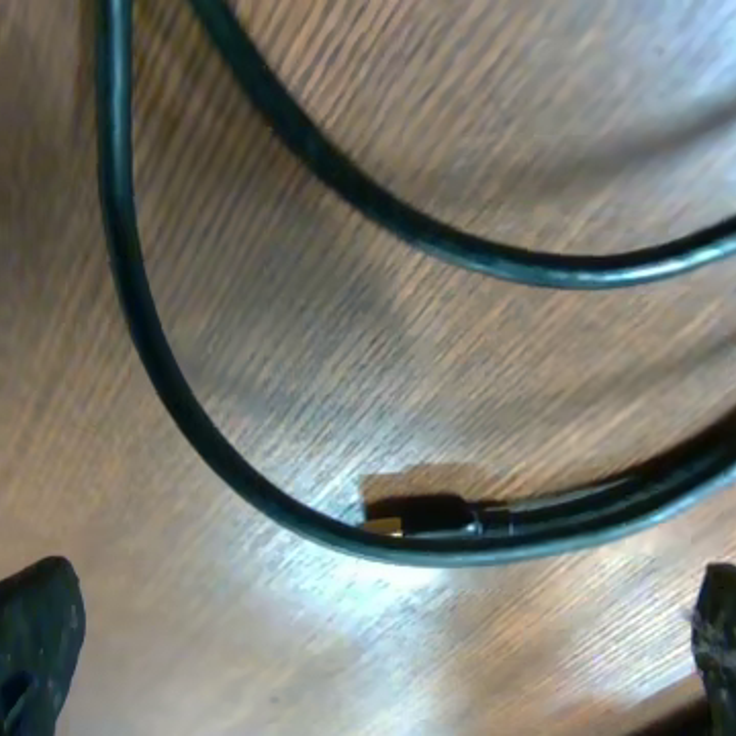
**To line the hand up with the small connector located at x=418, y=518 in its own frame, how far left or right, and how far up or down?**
0.007 m right, 0.040 m down

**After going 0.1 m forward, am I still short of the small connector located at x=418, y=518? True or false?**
false

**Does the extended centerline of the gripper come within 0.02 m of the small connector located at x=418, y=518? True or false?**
false

